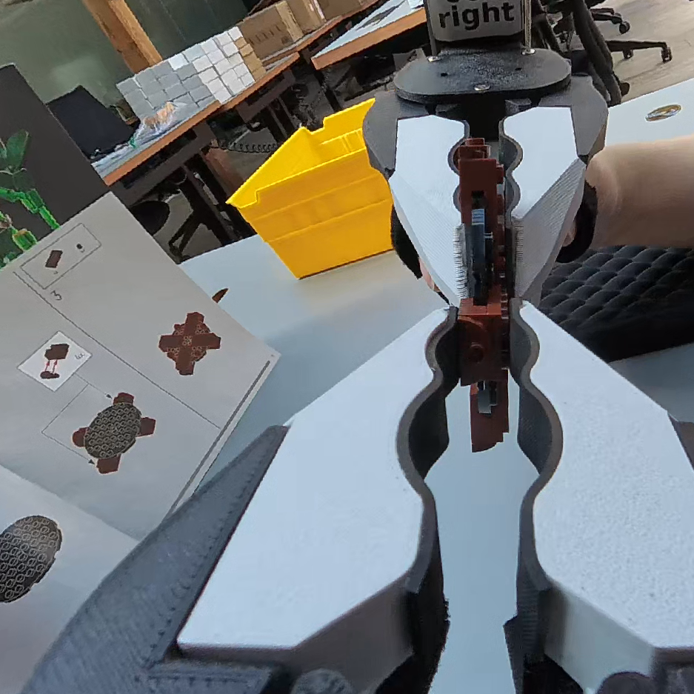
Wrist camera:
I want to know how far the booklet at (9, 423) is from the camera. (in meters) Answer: 0.402
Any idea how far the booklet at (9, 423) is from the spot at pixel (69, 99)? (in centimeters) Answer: 405.2
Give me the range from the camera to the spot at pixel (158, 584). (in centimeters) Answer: 7.7
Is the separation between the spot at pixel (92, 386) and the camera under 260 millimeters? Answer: Nope.
